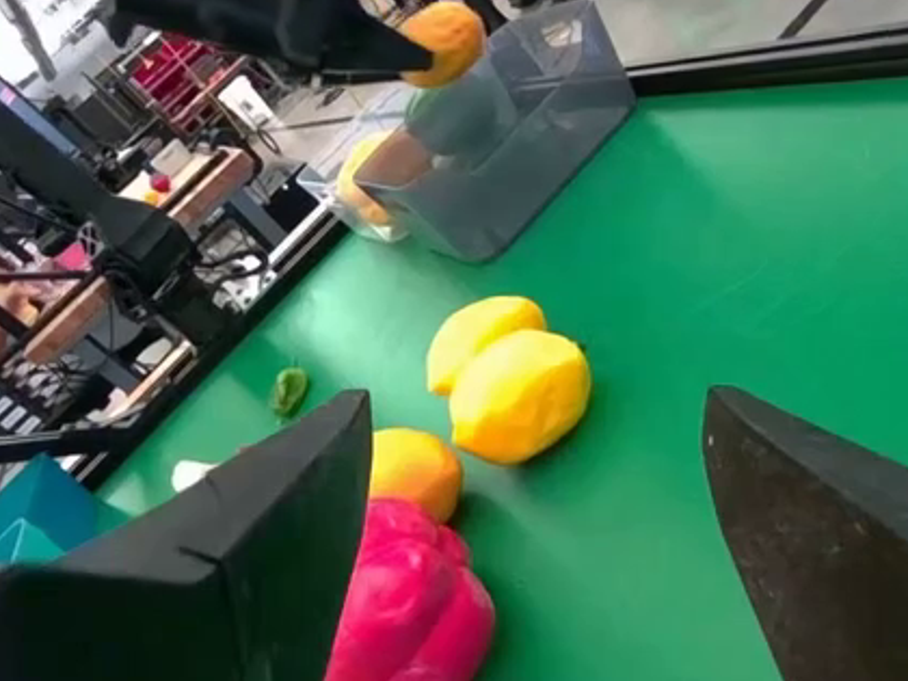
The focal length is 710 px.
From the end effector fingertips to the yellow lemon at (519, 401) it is 8 inches.
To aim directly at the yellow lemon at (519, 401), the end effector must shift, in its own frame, down.
